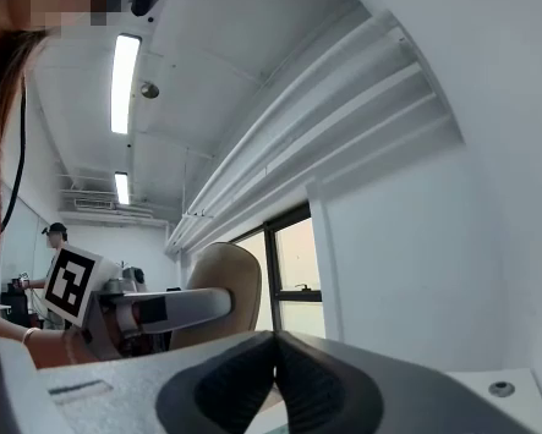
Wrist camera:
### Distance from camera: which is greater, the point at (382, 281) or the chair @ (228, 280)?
the point at (382, 281)

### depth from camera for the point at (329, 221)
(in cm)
130.4 centimetres

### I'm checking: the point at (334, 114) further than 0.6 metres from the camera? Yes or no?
yes

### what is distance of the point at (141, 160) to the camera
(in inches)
125.6 inches

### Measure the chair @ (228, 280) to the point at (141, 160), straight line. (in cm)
409.1 centimetres

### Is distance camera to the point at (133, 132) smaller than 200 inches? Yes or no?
yes

